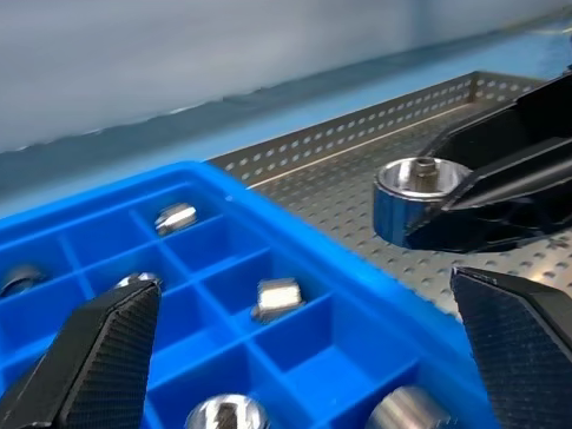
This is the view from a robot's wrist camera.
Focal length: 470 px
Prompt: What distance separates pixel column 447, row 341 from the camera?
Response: 17.7 cm.

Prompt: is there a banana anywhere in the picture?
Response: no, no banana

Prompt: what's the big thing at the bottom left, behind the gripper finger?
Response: a blue tray with compartments

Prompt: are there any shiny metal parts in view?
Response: yes, there are several shiny metal parts in view.

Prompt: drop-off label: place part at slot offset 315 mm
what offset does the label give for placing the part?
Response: the label says the slot offset is 315 mm.

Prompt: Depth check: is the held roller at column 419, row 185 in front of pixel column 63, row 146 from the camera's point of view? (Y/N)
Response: Y.

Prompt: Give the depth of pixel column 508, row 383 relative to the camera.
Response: 8.3 cm.

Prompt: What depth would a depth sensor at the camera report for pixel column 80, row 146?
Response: 57.3 cm.

